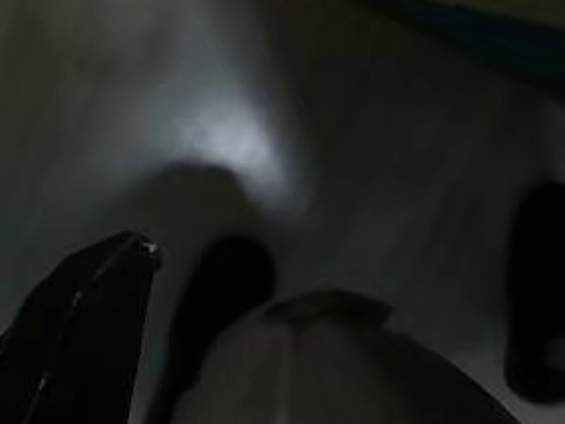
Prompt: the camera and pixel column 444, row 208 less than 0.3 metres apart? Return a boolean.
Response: False

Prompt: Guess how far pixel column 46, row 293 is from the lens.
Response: It's about 0.088 metres away.

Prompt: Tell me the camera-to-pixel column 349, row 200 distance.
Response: That's 0.648 metres.

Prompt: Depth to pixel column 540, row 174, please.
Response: Depth: 0.662 metres.

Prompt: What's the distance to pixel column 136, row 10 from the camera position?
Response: The camera is 0.592 metres from pixel column 136, row 10.

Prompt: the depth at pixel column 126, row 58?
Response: Roughly 0.606 metres.

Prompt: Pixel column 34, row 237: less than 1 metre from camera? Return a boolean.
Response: True

